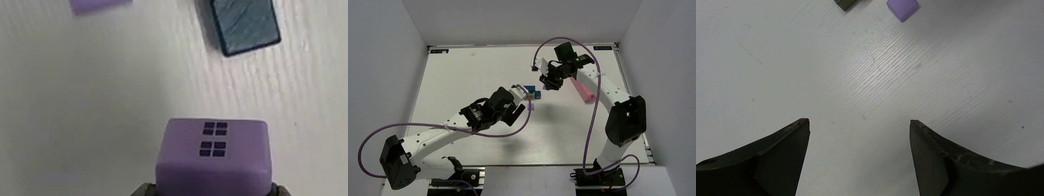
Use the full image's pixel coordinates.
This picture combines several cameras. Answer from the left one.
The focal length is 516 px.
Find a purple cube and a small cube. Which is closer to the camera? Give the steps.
Purple cube: at (213, 184), depth ≈ 13.5 cm
Small cube: at (246, 22), depth ≈ 24.8 cm
Compare the depths: 13.5 < 24.8
Closer to the camera: purple cube
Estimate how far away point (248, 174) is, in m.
0.13
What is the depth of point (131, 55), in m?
0.27
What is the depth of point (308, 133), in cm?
29.8
